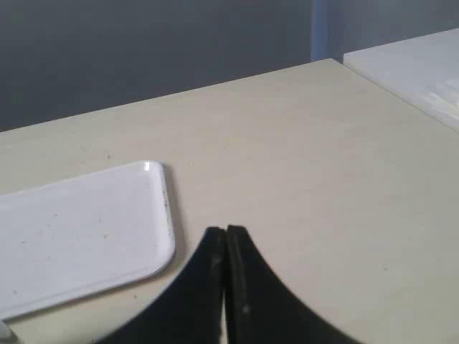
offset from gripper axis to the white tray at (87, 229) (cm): left by 15.1 and down by 13.8
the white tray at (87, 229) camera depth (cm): 38.8
